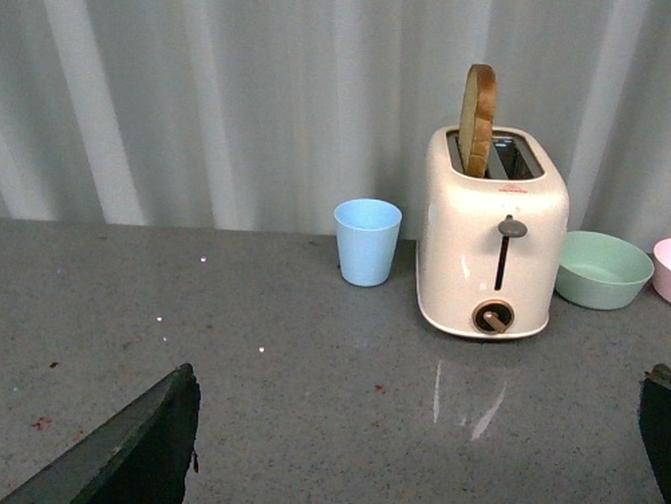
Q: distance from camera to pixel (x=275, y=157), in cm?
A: About 71.5 cm from the camera.
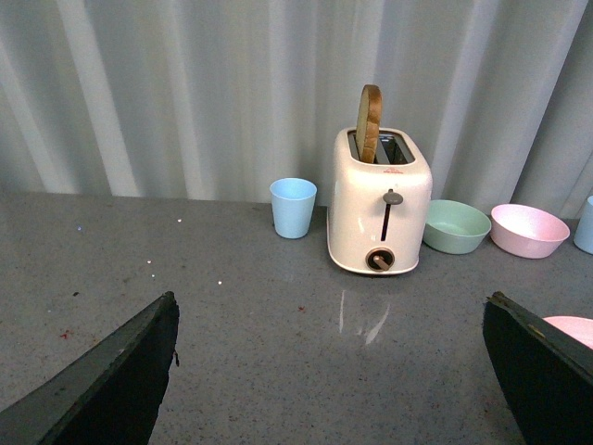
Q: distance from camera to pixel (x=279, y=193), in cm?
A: About 64.7 cm from the camera.
